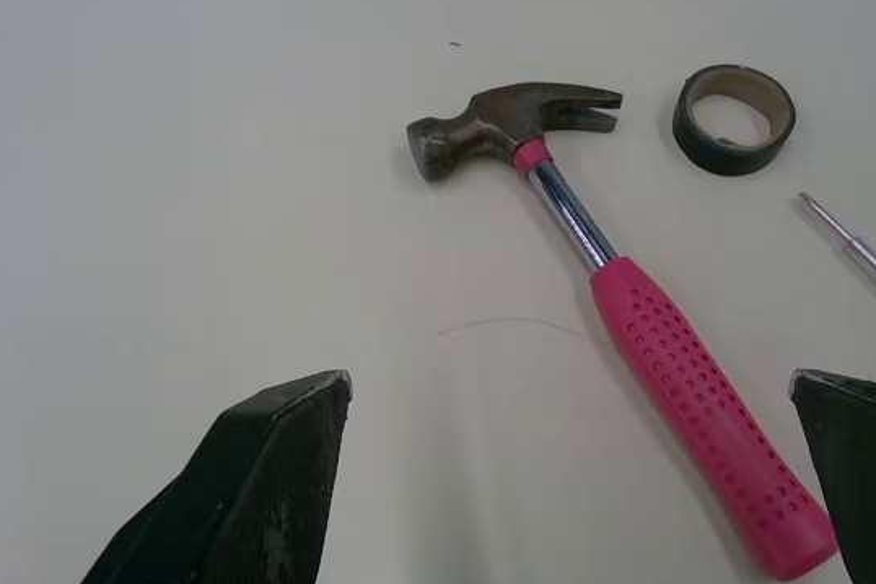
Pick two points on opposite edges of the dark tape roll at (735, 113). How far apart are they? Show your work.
Actual size ≈ 4.2 cm
Endpoints: (706, 170), (757, 70)
Size in pixels = √((757 − 706)² + (170 − 70)²) = 112 px
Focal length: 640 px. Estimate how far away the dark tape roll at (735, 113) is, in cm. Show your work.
Depth = focal length × actual size ÷ size in pixels = 640 × 4.2 ÷ 112 = 24.0 cm
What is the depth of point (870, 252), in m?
0.215
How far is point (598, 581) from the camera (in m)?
0.177
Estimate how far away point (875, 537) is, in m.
0.080
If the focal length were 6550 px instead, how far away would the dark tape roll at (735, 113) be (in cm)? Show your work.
Depth = focal length × actual size ÷ size in pixels = 6550 × 4.2 ÷ 112 = 245.6 cm
